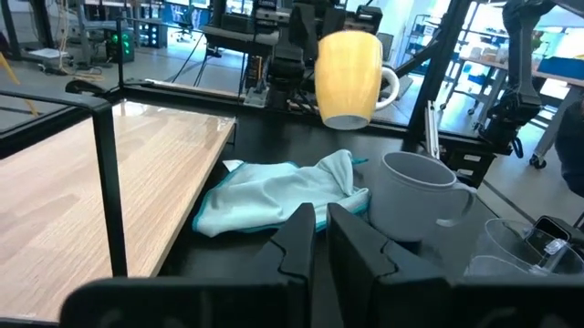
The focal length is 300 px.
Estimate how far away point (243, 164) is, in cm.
47.1
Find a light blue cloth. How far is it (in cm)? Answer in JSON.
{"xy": [262, 191], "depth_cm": 35.5}
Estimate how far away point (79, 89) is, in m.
0.62
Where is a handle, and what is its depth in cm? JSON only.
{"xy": [459, 187], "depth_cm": 34.8}
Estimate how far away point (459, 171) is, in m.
0.82
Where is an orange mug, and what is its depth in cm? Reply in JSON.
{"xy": [349, 71], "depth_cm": 34.5}
